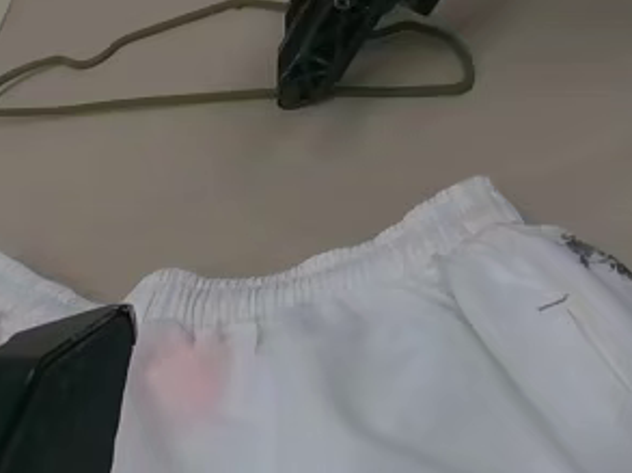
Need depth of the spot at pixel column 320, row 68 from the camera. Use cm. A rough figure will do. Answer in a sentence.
Measured from the camera, the spot at pixel column 320, row 68 is 36 cm away.
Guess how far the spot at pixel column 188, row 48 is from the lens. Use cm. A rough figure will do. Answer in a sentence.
In camera coordinates, the spot at pixel column 188, row 48 has a depth of 44 cm.
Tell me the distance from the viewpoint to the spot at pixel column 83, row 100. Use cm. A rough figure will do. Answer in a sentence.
The distance between the lens and the spot at pixel column 83, row 100 is 44 cm.
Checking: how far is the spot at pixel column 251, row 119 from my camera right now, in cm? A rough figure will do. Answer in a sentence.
Relative to the camera, the spot at pixel column 251, row 119 sits at a depth of 39 cm.
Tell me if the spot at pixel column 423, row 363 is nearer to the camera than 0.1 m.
no
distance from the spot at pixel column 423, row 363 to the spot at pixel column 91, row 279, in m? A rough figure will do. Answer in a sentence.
The estimated distance from the spot at pixel column 91, row 279 to the spot at pixel column 423, row 363 is 0.15 m.
